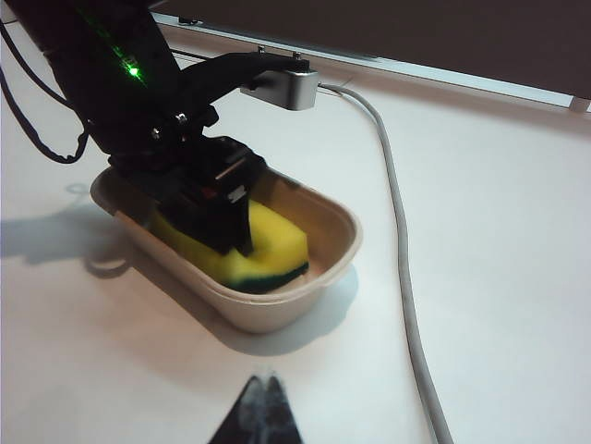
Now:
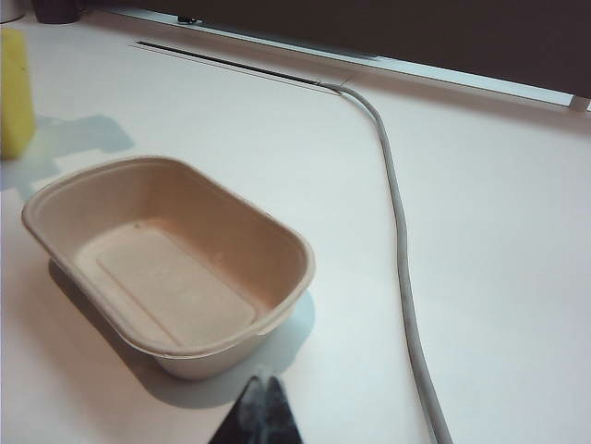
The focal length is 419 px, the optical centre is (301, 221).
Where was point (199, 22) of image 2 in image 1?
[199, 23]
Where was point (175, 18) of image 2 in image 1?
[176, 19]
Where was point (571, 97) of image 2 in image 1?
[570, 98]
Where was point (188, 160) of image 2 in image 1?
hidden
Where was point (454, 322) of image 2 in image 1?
[455, 322]
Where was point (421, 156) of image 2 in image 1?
[421, 157]
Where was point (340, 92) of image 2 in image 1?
[340, 93]
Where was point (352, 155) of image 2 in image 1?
[352, 156]
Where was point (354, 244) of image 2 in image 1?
hidden
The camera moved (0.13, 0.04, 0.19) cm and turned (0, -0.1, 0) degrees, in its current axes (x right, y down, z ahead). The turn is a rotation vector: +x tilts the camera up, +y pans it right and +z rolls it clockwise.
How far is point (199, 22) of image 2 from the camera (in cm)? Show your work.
In image 1: (199, 23)
Lens distortion: small
With the camera's turn undone = (199, 23) rotated by (0, 0.1, 0) degrees = (200, 23)
Parallax in x = 200 − 199 = 1 px, too small to triangulate
Estimated depth ≈ 84.6 cm
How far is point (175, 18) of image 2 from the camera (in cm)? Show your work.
In image 1: (176, 19)
Lens distortion: small
With the camera's turn undone = (176, 19) rotated by (0, 0.1, 0) degrees = (177, 19)
Parallax in x = 177 − 175 = 2 px, too small to triangulate
Estimated depth ≈ 87.2 cm
